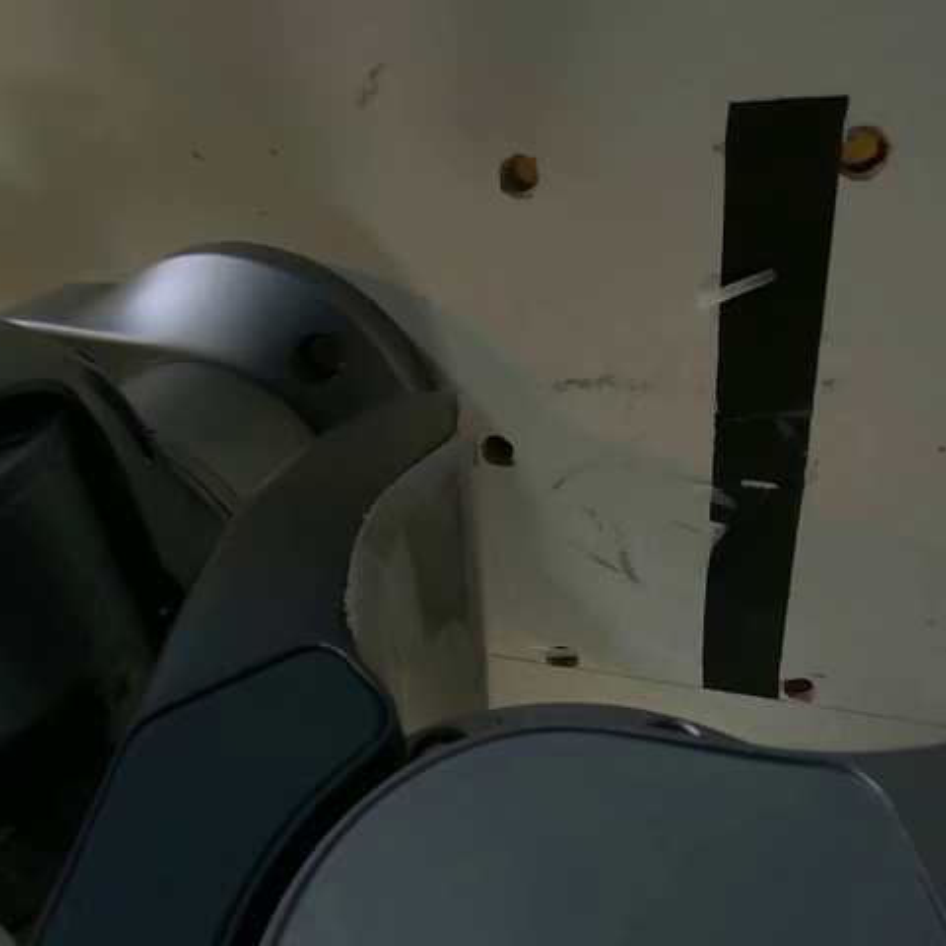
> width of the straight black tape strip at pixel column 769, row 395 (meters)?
It measures about 0.020 m.
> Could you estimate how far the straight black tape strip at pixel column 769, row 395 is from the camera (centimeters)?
Looks like 16.9 cm.
